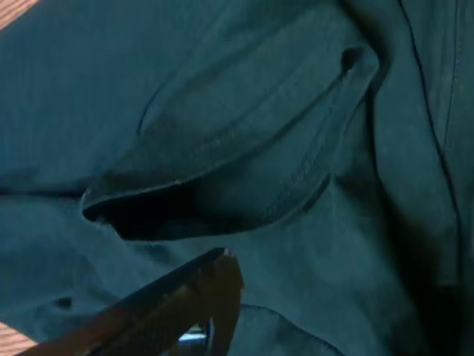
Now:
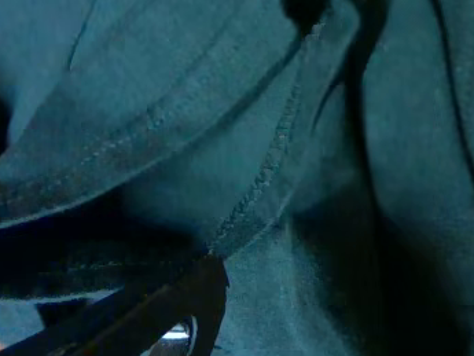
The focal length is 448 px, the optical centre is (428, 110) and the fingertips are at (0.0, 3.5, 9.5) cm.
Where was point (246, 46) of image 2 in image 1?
[303, 83]
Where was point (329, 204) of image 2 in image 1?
[351, 177]
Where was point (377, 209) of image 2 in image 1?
[380, 182]
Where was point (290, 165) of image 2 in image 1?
[325, 155]
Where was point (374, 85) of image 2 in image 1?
[382, 104]
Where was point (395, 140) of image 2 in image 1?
[392, 138]
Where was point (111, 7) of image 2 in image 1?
[199, 62]
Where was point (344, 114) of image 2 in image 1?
[363, 121]
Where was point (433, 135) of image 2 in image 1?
[416, 131]
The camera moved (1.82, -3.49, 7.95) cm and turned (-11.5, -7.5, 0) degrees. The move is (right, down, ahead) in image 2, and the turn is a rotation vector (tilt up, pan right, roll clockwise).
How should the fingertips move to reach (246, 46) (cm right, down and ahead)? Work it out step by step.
In image 1: (303, 83)
Lens distortion: small
Without the rotation = (303, 83) rotated by (11.5, 7.5, 0) degrees = (362, -8)
Disparity in x = 362 - 246 = 116 px
Pixels from centre = 362 - 428 = -66 px
Depth = (focal length * move right - pixels from centre * move ahead) / disparity = (448 * 1.82 - (-66) * 7.95) / 116 = (815.36 - (-524.7)) / 116 = 1340.06 / 116 = 11.6 cm
Right of the camera = (x - centre x) * depth / focal length = (246 - 428) * 11.6 / 448 = -4.7 cm
Down from the camera = (y - centre y) * depth / focal length = (46 - 110) * 11.6 / 448 = -1.7 cm
From the fingertips = (right, down, depth) - fingertips = (-4.7, -1.7, 11.6) - (0.0, 3.5, 9.5) = (-4.7, -5.2, 2.1) cm
Between the fingers? no
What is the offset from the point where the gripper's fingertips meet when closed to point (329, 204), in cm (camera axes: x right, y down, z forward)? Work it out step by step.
In image 1: (351, 177)
Lens distortion: small
Without the rotation = (351, 177) rotated by (11.5, 7.5, 0) degrees = (411, 86)
Disparity in y = 86 - 204 = -118 px
Pixels from centre = 86 - 110 = -24 px
Depth = (focal length * move down - pixels from centre * move ahead) / disparity = (448 * (-3.49) - (-24) * 7.95) / (-118) = (-1563.52 - (-190.8)) / (-118) = -1372.72 / (-118) = 11.6 cm
Right of the camera = (x - centre x) * depth / focal length = (329 - 428) * 11.6 / 448 = -2.6 cm
Down from the camera = (y - centre y) * depth / focal length = (204 - 110) * 11.6 / 448 = 2.4 cm
From the fingertips = (right, down, depth) - fingertips = (-2.6, 2.4, 11.6) - (0.0, 3.5, 9.5) = (-2.6, -1.1, 2.1) cm
Between the fingers? no
